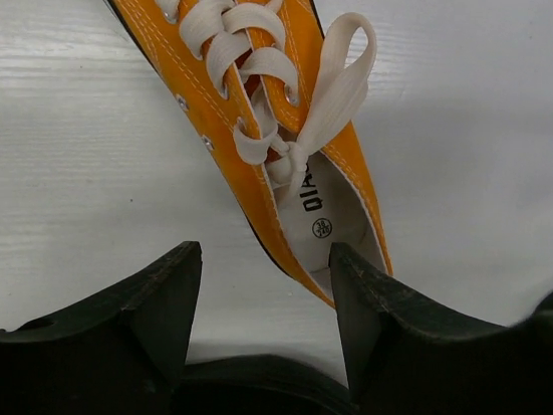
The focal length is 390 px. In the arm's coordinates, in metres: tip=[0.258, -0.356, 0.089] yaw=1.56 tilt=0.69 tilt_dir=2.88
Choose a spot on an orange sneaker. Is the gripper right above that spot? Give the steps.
Orange sneaker: at (227, 29)
Spot straight below the gripper: (254, 229)
Gap right in the image ≈ -0.011 m
Gap up in the image ≈ 0.079 m
Image right, in the arm's axes = (cos(yaw), sin(yaw)) = (cos(1.56), sin(1.56)) = (0.011, 1.000)
Image up, in the arm's axes = (-sin(yaw), cos(yaw)) = (-1.000, 0.011)
Move = gap right · image right + gap up · image up = -0.011 · (0.011, 1.000) + 0.079 · (-1.000, 0.011) = (-0.079, -0.010) m
Goal = tip + move = (0.258, -0.356) + (-0.079, -0.010) = (0.179, -0.366) m
Distance to move = √((-0.079)² + (-0.010)²) = 0.080 m
Lined up (within 0.02 m)? 0.080 ≥ 0.02, so no
